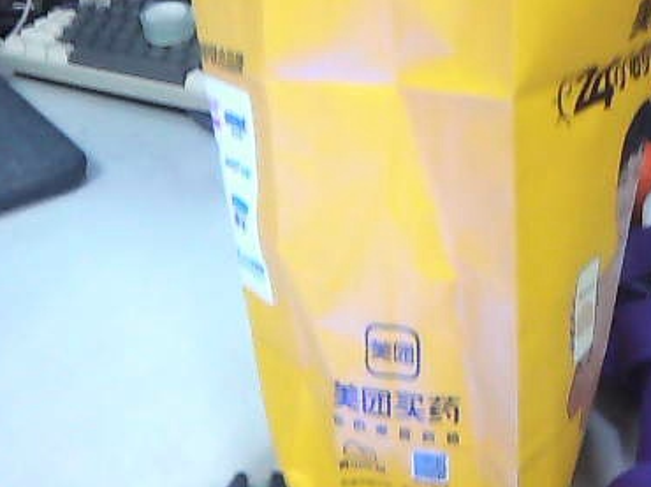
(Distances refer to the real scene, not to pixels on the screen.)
Question: How distant is the spot at column 197, row 88 from the spot at column 606, row 224?
Answer: 45.1 centimetres.

Question: Say which is more distant from the camera: the spot at column 606, row 224 or the spot at column 197, row 88.
Answer: The spot at column 197, row 88.

Question: Where along the depth axis is the spot at column 366, row 382, counting from the camera?
Answer: 28.1 centimetres.

Question: What's the z-distance of the spot at column 504, row 250 from the camera?
Answer: 23.0 centimetres.

